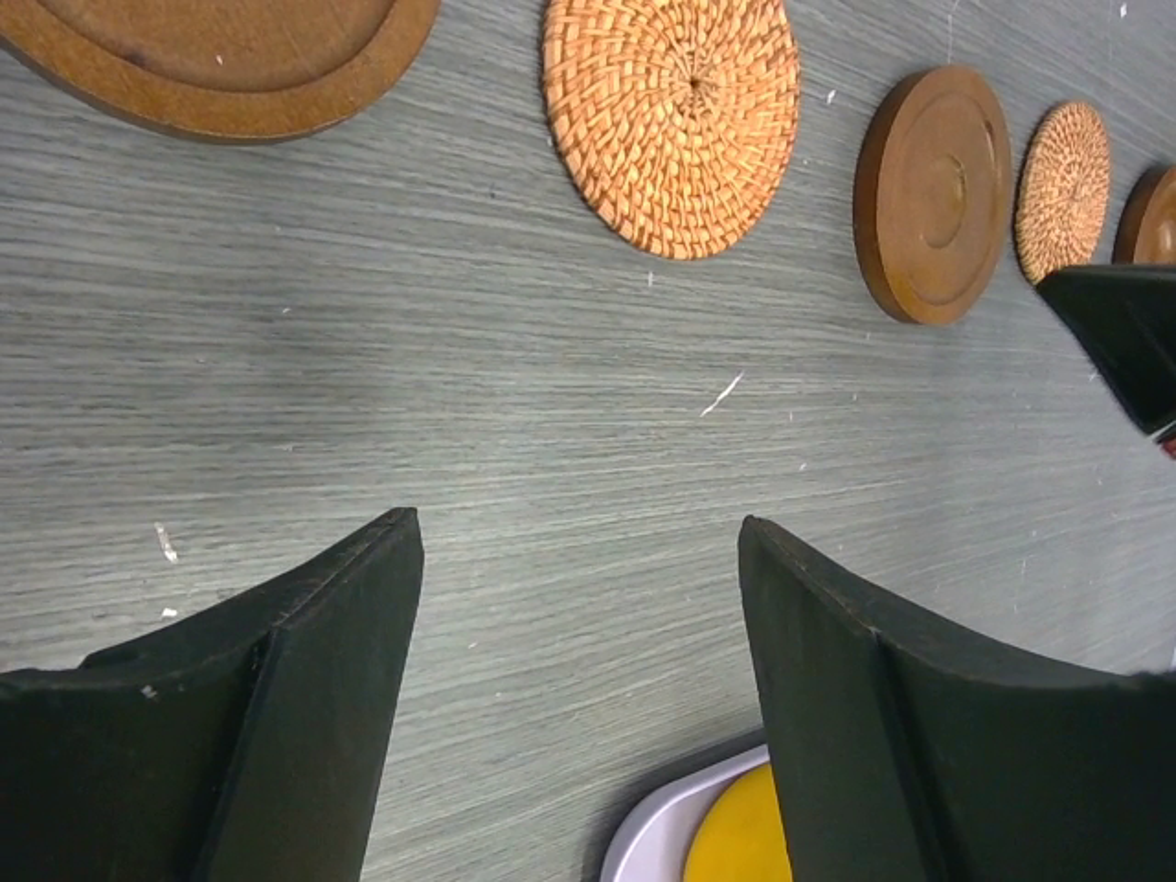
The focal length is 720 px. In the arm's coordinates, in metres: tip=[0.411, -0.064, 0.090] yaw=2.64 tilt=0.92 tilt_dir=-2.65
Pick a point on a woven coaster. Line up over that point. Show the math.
Woven coaster: pixel (671, 92)
Where the gripper would land: (434, 469)
Error right in the image ≈ 0.076 m
Error up in the image ≈ 0.115 m
Image right, in the arm's axes = (cos(yaw), sin(yaw)) = (cos(2.64), sin(2.64)) = (-0.877, 0.481)
Image up, in the arm's axes = (-sin(yaw), cos(yaw)) = (-0.481, -0.877)
Move = error right × image right + error up × image up = 0.076 × (-0.877, 0.481) + 0.115 × (-0.481, -0.877) = (-0.122, -0.064) m
Target = tip + move = (0.411, -0.064) + (-0.122, -0.064) = (0.289, -0.128) m
Length of the move = √((-0.122)² + (-0.064)²) = 0.138 m
Lined up already (within 0.02 m)? 0.138 ≥ 0.02, so no
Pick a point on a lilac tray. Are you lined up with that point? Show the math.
Lilac tray: pixel (651, 844)
Where the gripper would land: (434, 469)
Error right in the image ≈ 0.090 m
Error up in the image ≈ -0.165 m
Image right, in the arm's axes = (cos(yaw), sin(yaw)) = (cos(2.64), sin(2.64)) = (-0.877, 0.481)
Image up, in the arm's axes = (-sin(yaw), cos(yaw)) = (-0.481, -0.877)
Move = error right × image right + error up × image up = 0.090 × (-0.877, 0.481) + (-0.165) × (-0.481, -0.877) = (0.000, 0.188) m
Target = tip + move = (0.411, -0.064) + (0.000, 0.188) = (0.411, 0.124) m
Length of the move = √(0.000² + 0.188²) = 0.188 m
Lined up (within 0.02 m)? 0.188 ≥ 0.02, so no
